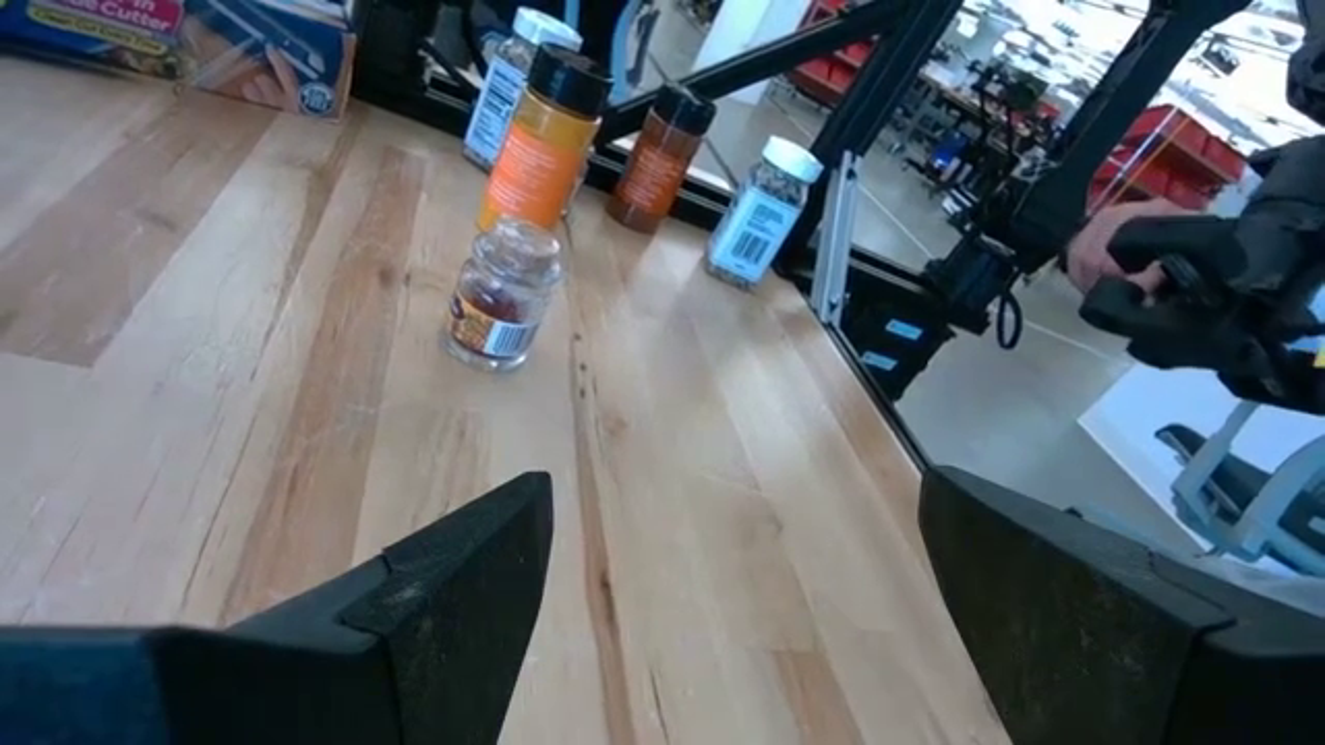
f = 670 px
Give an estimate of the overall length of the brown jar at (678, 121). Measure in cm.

10.4 cm

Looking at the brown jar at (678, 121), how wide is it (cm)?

4.1 cm

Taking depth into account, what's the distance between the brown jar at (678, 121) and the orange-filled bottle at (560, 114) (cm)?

13.7 cm

